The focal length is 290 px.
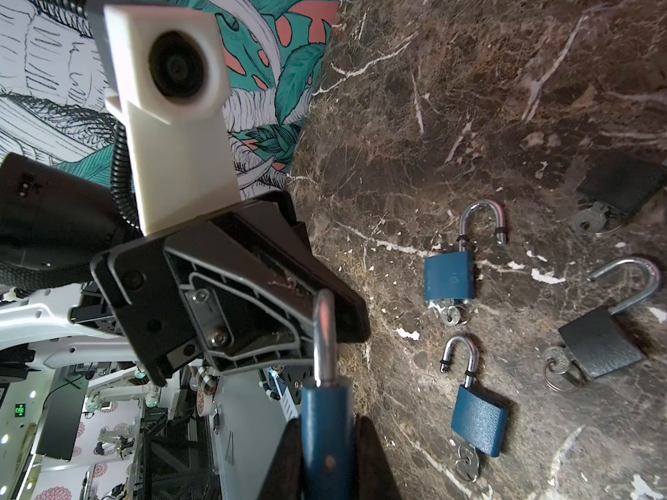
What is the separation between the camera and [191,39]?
10.5 centimetres

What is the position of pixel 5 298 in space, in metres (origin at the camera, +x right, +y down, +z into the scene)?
(-0.310, 0.043, 0.266)

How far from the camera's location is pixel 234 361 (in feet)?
0.419

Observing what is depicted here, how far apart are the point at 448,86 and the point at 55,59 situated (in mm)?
612

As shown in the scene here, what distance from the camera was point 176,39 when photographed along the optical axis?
0.104m

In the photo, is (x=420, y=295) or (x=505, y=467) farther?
(x=420, y=295)

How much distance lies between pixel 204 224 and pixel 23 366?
1.309 ft

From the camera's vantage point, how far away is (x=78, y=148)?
53.5cm

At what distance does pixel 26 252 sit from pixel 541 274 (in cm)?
32.0

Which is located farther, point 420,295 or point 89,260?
point 420,295

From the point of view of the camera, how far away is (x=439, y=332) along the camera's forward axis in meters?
0.276

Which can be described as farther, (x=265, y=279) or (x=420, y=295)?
(x=420, y=295)

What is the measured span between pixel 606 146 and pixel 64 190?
0.331 metres

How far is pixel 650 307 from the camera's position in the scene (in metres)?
0.170

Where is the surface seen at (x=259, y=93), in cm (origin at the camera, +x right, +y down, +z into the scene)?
(-15.8, -30.9, 63.4)

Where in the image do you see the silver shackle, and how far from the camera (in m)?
(324, 338), 0.077 m

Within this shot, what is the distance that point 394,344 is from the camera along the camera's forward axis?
0.321 meters

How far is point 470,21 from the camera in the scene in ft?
1.032
